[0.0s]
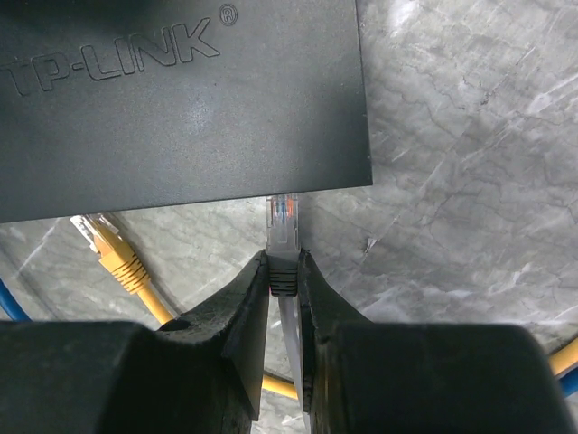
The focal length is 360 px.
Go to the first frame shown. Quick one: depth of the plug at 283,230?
About 13.5 cm from the camera.
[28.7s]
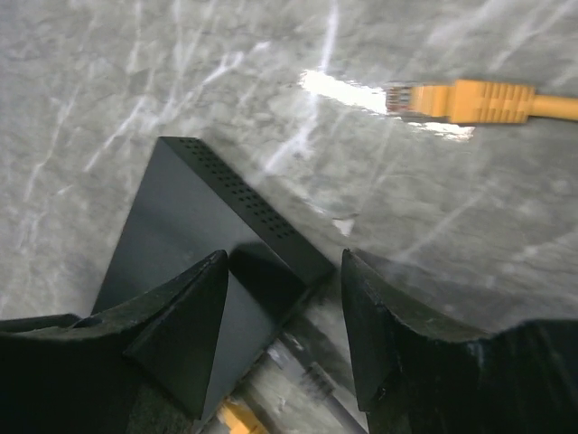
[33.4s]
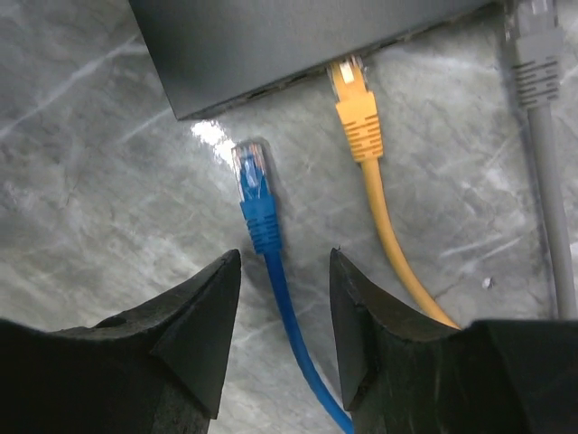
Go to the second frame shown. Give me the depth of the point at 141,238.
Roughly 18.2 cm.
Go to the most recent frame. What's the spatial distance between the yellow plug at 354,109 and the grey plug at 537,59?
About 5.7 cm, straight-line.
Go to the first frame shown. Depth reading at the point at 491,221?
13.1 cm from the camera.
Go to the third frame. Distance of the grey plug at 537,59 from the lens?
The grey plug at 537,59 sits about 10.8 cm away.
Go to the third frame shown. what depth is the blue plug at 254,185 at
About 13.6 cm.
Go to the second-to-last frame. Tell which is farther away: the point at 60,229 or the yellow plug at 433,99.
The point at 60,229 is the more distant one.
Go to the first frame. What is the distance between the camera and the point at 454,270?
14.1 cm from the camera.
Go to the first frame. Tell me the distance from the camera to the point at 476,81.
Its depth is about 11.6 cm.
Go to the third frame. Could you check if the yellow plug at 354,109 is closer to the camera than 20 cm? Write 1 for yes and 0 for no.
1
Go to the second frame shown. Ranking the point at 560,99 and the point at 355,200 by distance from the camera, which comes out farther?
The point at 355,200 is further.
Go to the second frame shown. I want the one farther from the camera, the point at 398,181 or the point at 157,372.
The point at 398,181, it's more distant.
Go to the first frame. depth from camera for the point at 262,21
It's roughly 9.8 cm from the lens.
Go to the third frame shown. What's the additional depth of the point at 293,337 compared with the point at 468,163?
About 2.1 cm.
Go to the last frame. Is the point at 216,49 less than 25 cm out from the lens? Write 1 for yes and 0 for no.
1
